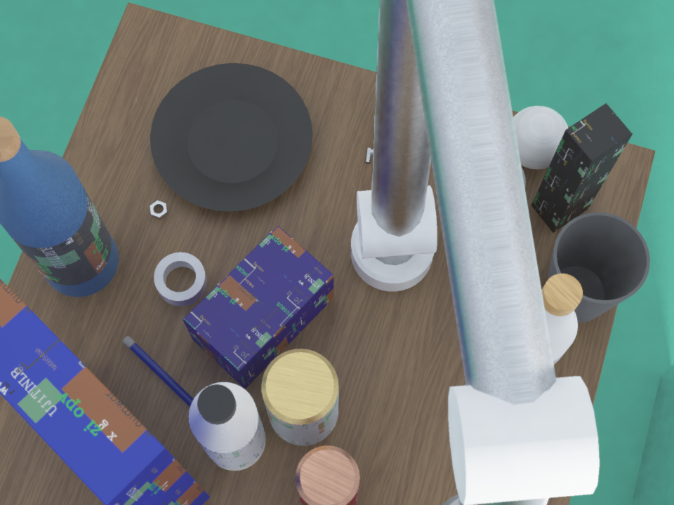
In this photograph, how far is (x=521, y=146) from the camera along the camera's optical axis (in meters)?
1.115

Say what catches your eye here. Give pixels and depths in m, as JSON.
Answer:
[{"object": "bottle", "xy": [227, 426], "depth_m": 0.919}]

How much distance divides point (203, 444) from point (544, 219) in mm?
420

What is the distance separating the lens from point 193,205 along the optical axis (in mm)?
1148

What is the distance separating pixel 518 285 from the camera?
0.586m

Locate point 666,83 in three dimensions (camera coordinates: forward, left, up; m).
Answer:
(2.087, -0.606, 0.311)

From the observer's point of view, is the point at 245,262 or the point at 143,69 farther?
the point at 143,69

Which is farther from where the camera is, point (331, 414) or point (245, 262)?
point (245, 262)

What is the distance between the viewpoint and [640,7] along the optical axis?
2139mm

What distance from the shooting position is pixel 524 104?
2074 mm

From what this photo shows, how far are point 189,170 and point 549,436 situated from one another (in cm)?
66.0

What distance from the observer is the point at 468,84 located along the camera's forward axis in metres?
0.596

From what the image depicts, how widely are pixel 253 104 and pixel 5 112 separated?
1032 millimetres

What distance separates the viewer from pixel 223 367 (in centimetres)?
108.1

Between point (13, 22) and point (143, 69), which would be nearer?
point (143, 69)

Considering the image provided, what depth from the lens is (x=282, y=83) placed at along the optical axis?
117.3 centimetres

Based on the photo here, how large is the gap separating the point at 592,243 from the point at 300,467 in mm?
359

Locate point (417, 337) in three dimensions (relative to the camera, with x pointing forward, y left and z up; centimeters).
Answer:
(110.5, -7.8, -8.2)
